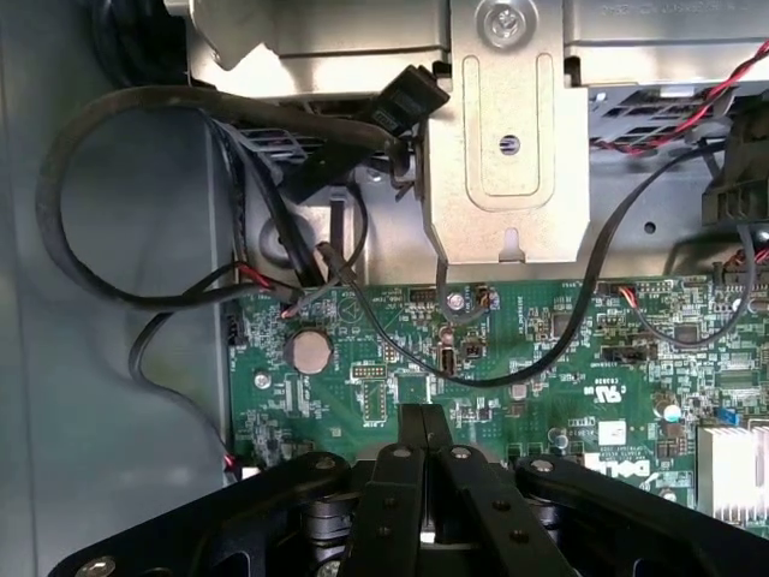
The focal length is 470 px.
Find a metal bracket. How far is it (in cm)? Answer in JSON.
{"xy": [511, 158], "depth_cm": 14.2}
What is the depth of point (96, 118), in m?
0.106
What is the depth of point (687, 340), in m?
0.225
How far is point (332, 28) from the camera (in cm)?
14.3
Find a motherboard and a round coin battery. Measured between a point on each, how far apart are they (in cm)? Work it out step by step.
Motherboard: at (529, 421), depth ≈ 22.9 cm
Round coin battery: at (310, 351), depth ≈ 22.4 cm
Offset in the image plane ≈ 11.1 cm
Depth offset = 22.9 - 22.4 = 0.5 cm
Distance = √(offset in the image plane² + depth offset²) = √(11.1² + 0.5²) = 11.1 cm
